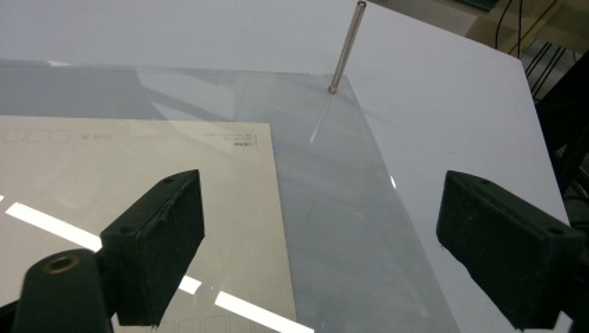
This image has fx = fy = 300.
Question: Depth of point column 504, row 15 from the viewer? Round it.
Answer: 111 centimetres

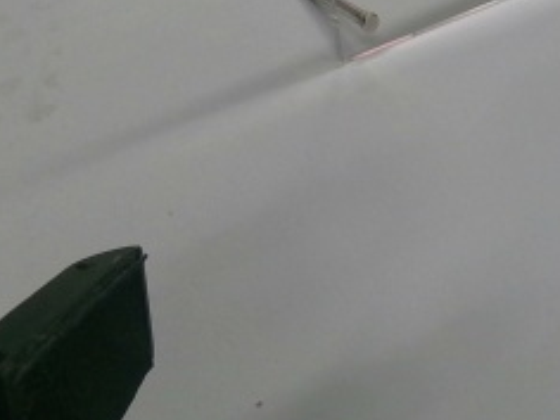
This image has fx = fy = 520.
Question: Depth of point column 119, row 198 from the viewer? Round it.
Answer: 20 centimetres

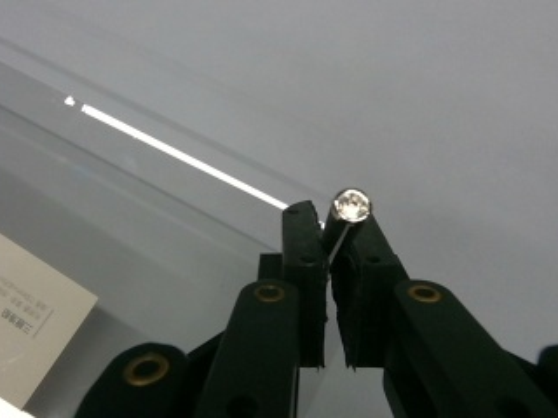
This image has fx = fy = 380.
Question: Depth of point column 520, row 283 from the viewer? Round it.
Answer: 15 centimetres

